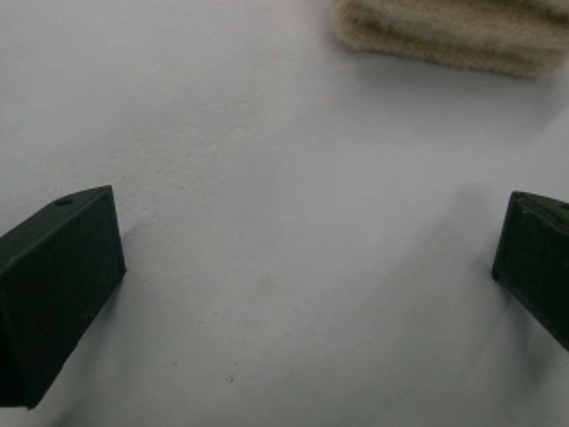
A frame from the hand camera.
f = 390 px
Tell me the depth offset from point 248,223 to point 388,56.
2.6 cm
Estimate the distance between the camera and point 210,376.
8.7 cm
At what distance from the camera does point 322,153 appear?
11.2 cm
depth from camera for point 54,249
6.5 cm
Please tell me the depth of point 246,168 as seen from the camera.
10.9 cm
How far does point 310,241 lie from the point of view of this shot?
10.1 cm
